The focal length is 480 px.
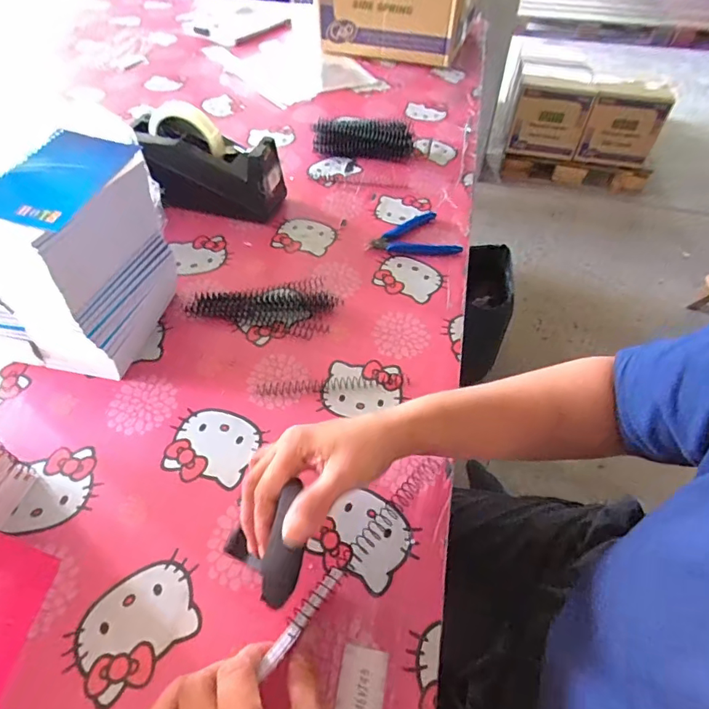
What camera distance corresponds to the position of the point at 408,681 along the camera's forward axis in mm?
329

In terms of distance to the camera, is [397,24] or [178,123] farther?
[397,24]

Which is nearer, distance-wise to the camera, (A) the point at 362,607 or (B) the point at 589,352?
(A) the point at 362,607

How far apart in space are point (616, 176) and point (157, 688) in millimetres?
2610

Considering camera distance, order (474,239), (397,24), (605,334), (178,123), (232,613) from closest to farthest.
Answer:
(232,613), (178,123), (397,24), (605,334), (474,239)

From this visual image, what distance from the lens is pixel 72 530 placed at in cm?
38.5

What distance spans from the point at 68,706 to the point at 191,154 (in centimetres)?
56.6

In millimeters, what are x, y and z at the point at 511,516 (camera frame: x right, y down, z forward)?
(155, 160, 473)

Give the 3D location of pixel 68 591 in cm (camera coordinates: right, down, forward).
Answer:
(-21.4, 17.7, 35.7)

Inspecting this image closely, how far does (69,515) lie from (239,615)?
0.547 ft

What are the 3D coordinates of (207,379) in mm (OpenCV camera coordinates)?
(-149, 25, 485)

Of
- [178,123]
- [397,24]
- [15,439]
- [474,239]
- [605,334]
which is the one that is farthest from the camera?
[474,239]

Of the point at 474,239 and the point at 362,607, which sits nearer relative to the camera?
the point at 362,607

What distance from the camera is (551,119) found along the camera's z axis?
2.051m

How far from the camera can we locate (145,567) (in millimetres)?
370

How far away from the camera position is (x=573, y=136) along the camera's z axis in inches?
82.31

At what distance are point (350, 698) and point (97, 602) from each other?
196 millimetres

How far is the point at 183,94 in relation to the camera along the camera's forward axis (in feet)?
3.039

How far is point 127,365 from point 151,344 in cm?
4.2

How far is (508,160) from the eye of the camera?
2248 mm

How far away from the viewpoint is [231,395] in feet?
1.548

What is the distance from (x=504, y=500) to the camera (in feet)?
1.639

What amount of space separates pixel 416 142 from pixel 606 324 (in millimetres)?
1285
